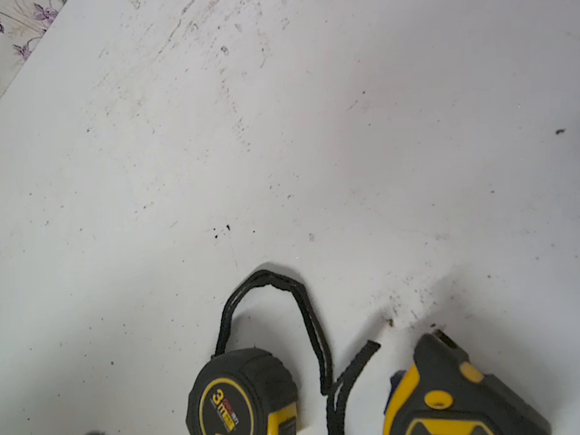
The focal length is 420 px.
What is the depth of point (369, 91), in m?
0.239
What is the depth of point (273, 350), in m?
0.252
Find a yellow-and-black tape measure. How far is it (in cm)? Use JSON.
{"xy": [242, 401], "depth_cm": 21.9}
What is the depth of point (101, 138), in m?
0.378
